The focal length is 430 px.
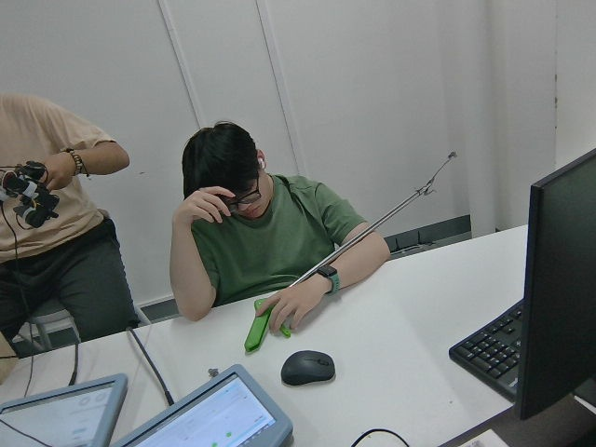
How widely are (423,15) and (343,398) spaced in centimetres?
190.7

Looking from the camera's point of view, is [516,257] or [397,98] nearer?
[516,257]

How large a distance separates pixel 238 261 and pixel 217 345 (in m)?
0.261

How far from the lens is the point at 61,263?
1.354m

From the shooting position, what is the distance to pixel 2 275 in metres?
1.364

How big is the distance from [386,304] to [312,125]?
139.4 cm

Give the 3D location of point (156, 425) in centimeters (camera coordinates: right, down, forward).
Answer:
(-25.8, 36.9, 78.1)

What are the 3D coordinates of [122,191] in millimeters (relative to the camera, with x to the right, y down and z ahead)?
(-900, -157, 2195)

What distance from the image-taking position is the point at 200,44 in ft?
6.525

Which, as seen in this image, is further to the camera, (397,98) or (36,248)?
(397,98)

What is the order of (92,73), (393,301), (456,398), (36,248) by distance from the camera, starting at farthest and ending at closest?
(92,73) > (36,248) > (393,301) > (456,398)

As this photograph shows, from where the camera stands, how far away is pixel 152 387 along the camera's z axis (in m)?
0.920

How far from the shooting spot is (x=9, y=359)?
1.095 m

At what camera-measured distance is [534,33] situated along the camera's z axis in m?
1.592

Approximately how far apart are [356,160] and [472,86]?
26.39 inches

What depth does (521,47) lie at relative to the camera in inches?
66.34

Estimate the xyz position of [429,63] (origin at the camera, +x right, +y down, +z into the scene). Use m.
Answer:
(0.654, -0.793, 2.157)

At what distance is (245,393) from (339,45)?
1.746 m

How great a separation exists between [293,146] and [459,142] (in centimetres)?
88.9

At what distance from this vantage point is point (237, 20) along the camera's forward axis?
1971 mm

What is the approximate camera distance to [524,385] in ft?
1.597

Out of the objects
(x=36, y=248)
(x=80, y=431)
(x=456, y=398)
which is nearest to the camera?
(x=456, y=398)

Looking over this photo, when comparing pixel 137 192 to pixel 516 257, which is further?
pixel 137 192
